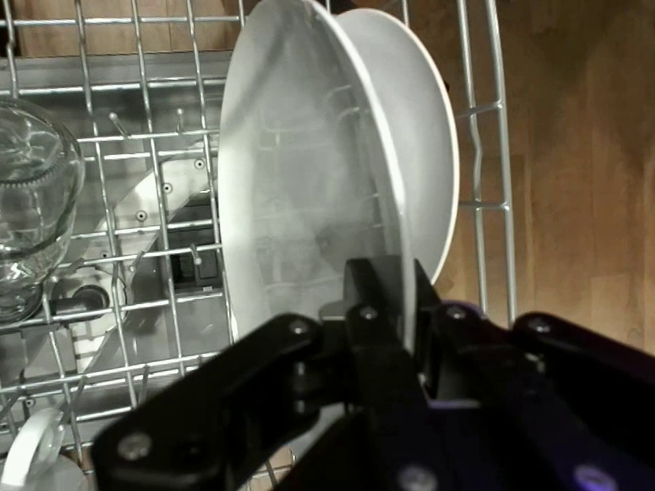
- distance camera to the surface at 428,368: 14 cm.
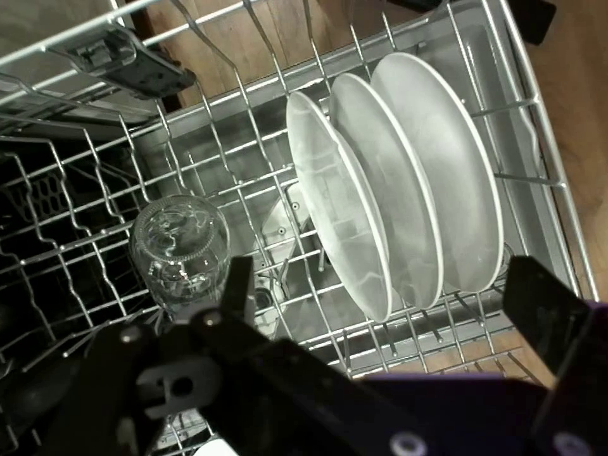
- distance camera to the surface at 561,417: 7 cm.
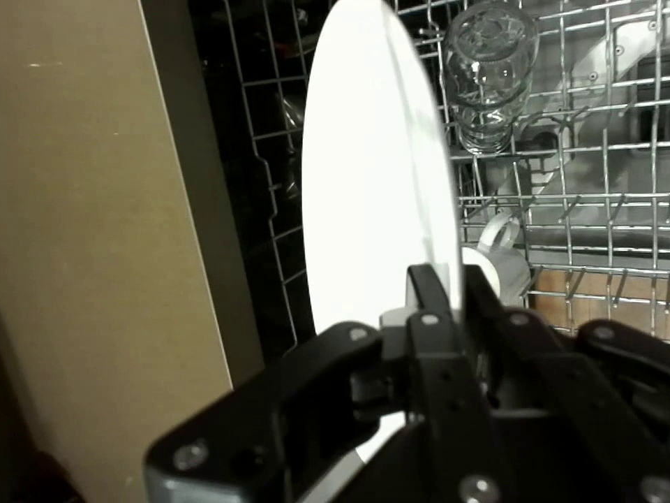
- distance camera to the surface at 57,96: 46 cm.
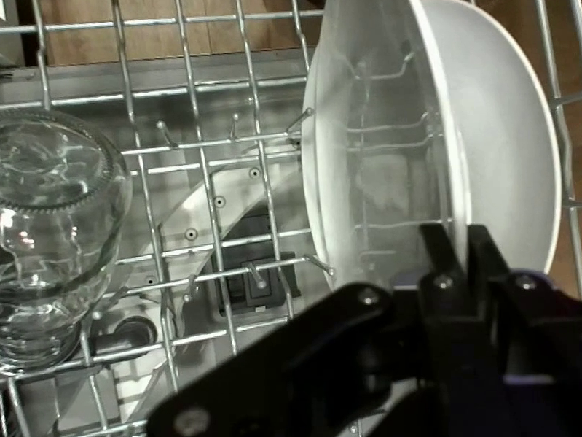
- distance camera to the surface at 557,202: 22 cm.
